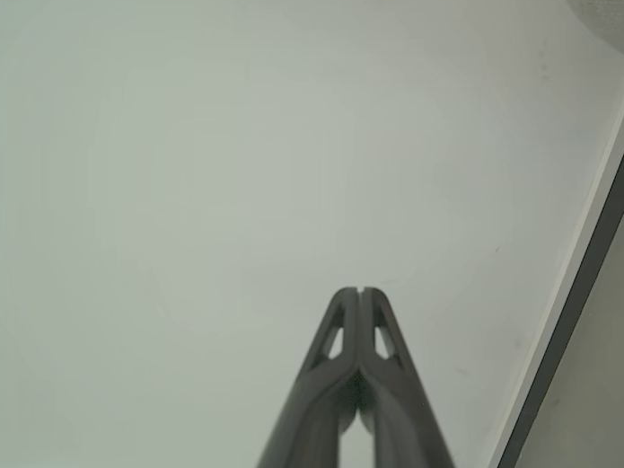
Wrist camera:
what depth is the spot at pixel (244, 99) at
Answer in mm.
about 624 mm

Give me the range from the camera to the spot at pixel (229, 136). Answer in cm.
about 64.9 cm

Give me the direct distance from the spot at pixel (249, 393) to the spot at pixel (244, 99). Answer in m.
about 0.560 m

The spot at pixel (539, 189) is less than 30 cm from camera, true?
no

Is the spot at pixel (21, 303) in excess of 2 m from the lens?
no

